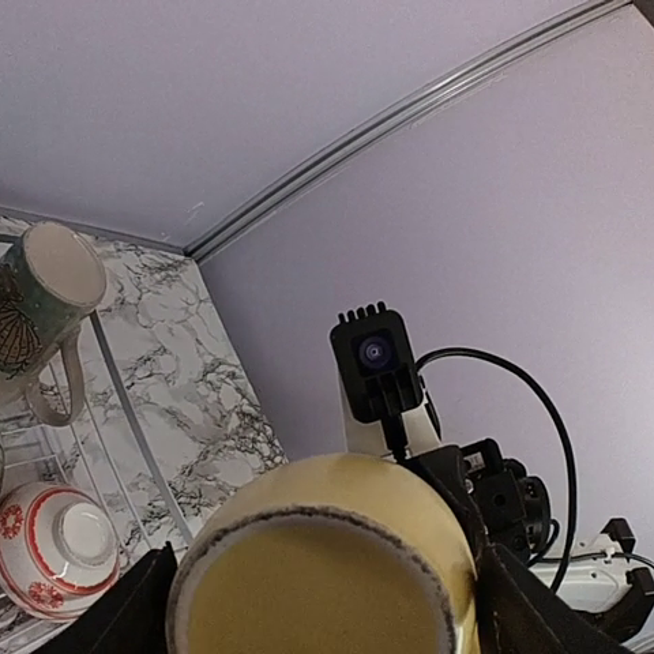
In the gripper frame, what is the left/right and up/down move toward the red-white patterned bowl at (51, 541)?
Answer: Left by 18.4 cm; down by 14.3 cm
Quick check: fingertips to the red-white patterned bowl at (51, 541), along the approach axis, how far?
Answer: 10.8 cm
